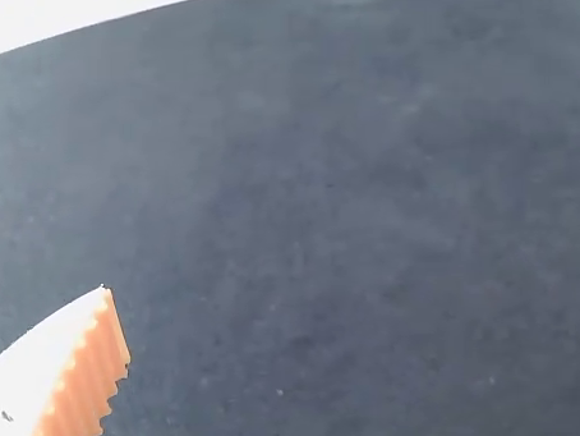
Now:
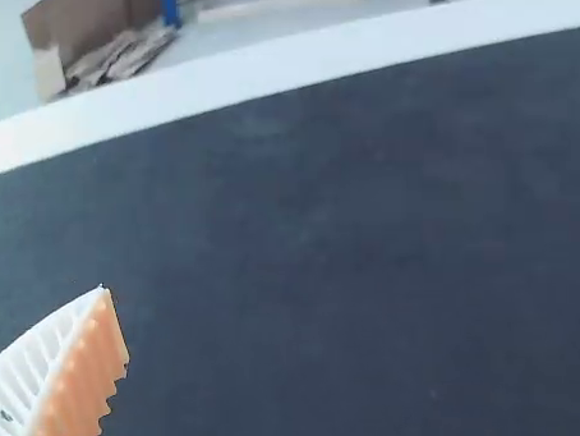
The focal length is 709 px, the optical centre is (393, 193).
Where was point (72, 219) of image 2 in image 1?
[117, 86]
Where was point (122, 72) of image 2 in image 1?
out of view
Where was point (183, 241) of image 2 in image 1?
[258, 109]
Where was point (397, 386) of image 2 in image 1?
[540, 290]
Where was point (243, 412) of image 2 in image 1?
[340, 317]
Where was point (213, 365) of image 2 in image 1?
[299, 256]
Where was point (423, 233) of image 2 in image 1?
[552, 115]
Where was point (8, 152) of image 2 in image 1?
[44, 22]
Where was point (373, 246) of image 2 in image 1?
[495, 124]
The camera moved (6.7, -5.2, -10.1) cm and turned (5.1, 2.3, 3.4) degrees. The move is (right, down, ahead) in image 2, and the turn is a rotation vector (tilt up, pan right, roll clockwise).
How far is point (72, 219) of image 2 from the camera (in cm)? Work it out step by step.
Match in image 1: (117, 86)
Lens distortion: too large to triangulate
Depth ≈ 63.7 cm
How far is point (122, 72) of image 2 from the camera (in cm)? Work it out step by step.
Match in image 1: out of view, so can't triangulate
Depth ≈ 244.5 cm
